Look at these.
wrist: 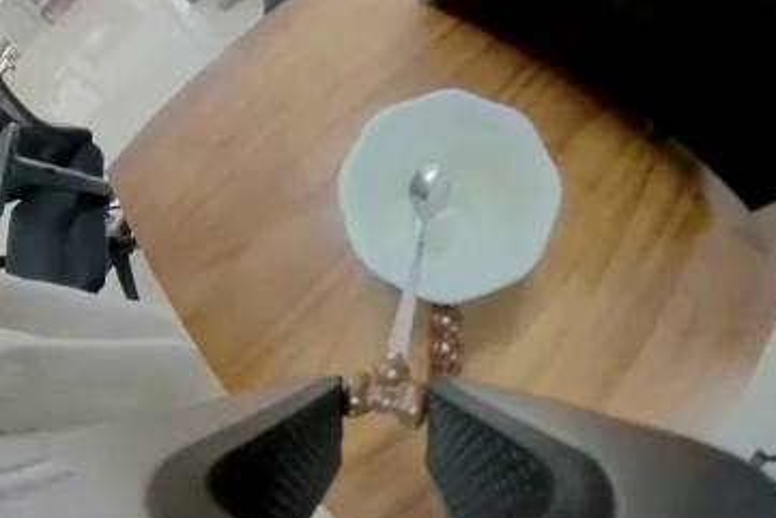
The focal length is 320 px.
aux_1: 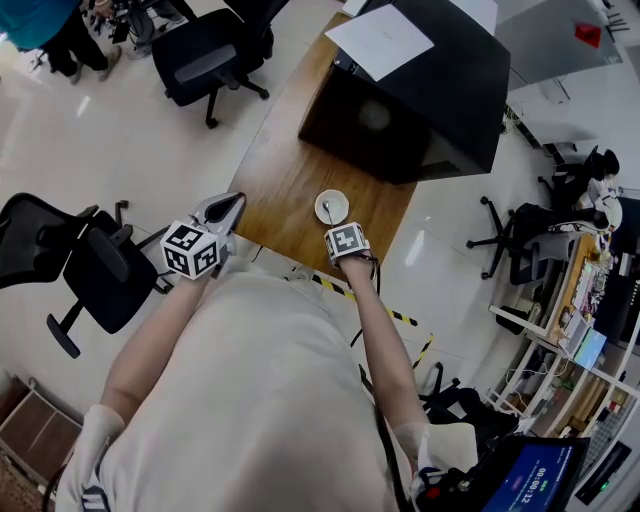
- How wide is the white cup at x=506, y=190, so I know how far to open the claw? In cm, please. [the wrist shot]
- 10.2 cm
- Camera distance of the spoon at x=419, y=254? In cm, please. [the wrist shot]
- 14.4 cm
